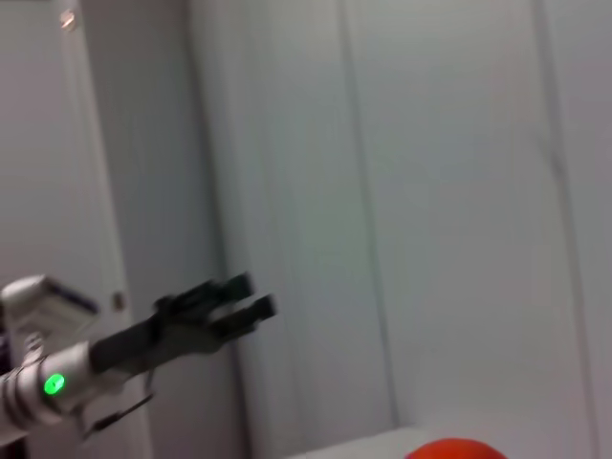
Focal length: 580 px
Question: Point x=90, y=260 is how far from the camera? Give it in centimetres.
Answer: 124.4 cm.

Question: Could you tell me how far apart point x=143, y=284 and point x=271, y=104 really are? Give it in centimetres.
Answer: 47.2 cm.

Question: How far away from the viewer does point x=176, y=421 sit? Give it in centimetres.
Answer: 126.5 cm.

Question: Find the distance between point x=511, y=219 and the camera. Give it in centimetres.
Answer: 63.9 cm.

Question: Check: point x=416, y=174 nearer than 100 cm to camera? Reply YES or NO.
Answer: YES.

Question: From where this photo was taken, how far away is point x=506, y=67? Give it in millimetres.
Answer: 618 mm.

